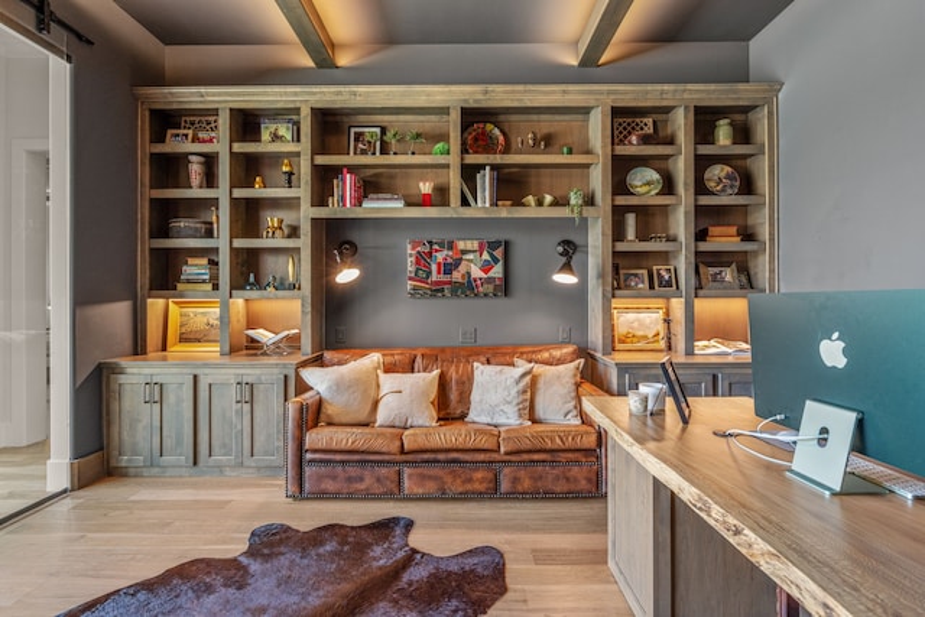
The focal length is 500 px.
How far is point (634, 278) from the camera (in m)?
4.121
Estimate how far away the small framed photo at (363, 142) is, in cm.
409.4
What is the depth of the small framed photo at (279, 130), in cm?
405.1
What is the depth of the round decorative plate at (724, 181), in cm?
401.2
